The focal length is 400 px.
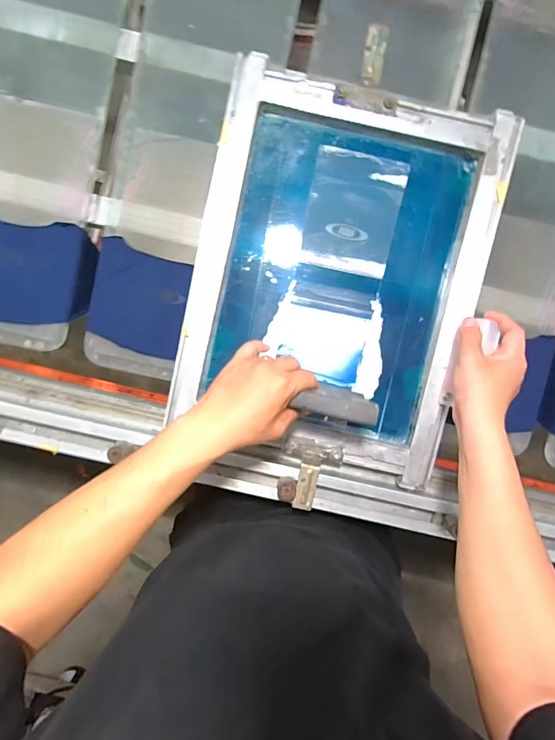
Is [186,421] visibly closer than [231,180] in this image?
Yes

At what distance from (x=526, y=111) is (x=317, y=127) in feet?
0.969

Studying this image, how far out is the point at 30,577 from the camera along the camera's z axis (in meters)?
0.289

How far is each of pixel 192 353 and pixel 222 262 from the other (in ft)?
0.424

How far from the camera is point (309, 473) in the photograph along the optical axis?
535 mm

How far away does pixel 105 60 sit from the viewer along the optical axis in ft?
1.760

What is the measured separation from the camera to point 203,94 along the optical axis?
21.09 inches

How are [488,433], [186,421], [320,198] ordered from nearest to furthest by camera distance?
[186,421] < [488,433] < [320,198]

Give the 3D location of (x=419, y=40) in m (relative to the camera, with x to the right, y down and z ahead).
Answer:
(0.194, -0.449, 0.539)

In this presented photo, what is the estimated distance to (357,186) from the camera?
54.2 centimetres

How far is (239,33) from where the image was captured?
53.9 centimetres

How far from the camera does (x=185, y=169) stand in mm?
550

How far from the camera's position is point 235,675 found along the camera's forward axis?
24.5 centimetres

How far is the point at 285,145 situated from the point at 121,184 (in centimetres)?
23.1

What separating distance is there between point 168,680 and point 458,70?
77.0cm

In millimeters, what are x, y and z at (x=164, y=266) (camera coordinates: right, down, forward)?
(-159, -146, 558)

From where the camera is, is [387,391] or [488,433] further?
[387,391]

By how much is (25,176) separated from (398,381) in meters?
0.595

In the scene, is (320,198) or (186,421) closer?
(186,421)

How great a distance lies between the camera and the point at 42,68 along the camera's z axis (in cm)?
52.8

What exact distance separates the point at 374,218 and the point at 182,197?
26.9 cm

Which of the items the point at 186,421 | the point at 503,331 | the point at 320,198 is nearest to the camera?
the point at 186,421

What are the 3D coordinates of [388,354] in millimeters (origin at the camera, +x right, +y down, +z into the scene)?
(156, -22, 556)
